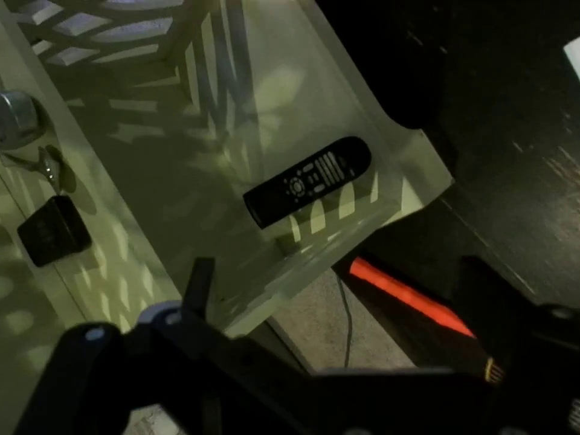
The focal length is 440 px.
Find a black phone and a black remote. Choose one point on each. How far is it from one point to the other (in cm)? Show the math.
Black phone: at (54, 233), depth ≈ 39.6 cm
Black remote: at (308, 182), depth ≈ 58.0 cm
Difference across the image ≈ 25.7 cm
Depth difference = 58.0 − 39.6 = 18.4 cm
Distance = √(difference across the image² + depth difference²) = √(25.7² + 18.4²) = 31.6 cm
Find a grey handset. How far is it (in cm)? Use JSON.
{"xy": [5, 120], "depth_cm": 35.0}
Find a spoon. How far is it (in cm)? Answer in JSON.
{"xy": [52, 168], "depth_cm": 36.6}
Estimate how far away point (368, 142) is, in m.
0.520
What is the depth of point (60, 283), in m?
0.505
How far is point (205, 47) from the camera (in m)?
0.650
